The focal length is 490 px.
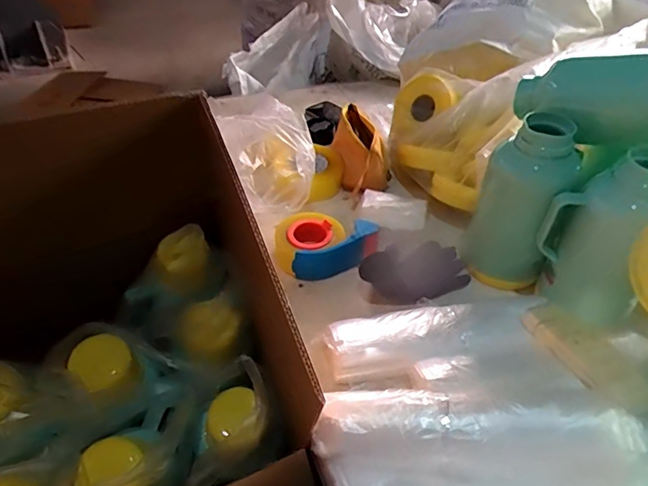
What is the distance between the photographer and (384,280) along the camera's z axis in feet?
2.513

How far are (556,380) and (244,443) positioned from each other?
0.384 meters

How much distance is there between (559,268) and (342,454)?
41.5 centimetres

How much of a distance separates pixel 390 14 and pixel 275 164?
71.7cm

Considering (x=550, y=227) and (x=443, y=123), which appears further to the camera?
(x=443, y=123)

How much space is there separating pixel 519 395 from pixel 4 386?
0.607 metres

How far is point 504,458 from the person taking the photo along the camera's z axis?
524mm

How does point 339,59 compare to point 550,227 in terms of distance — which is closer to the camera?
point 550,227

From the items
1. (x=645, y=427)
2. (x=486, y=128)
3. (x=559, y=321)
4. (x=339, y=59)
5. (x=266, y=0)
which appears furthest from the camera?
(x=266, y=0)

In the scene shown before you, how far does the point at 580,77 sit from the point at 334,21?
878 mm

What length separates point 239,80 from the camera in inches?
52.57

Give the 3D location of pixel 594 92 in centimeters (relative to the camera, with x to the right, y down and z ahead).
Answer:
(36.2, -20.2, 65.2)

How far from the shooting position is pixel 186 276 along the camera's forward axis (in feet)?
2.384

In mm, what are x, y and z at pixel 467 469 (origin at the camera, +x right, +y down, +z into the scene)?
(155, 244, 523)

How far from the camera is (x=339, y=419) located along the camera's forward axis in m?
0.550

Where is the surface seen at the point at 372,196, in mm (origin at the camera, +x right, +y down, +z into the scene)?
(89, -84, 887)

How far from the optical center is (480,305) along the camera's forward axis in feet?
2.247

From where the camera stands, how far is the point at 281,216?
0.874 metres

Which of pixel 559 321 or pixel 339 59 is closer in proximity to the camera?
pixel 559 321

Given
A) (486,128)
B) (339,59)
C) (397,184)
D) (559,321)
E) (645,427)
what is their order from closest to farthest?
1. (645,427)
2. (559,321)
3. (486,128)
4. (397,184)
5. (339,59)

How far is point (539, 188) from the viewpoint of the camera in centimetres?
70.9

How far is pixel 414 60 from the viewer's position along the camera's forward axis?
3.581 feet

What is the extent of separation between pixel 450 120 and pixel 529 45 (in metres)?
0.252
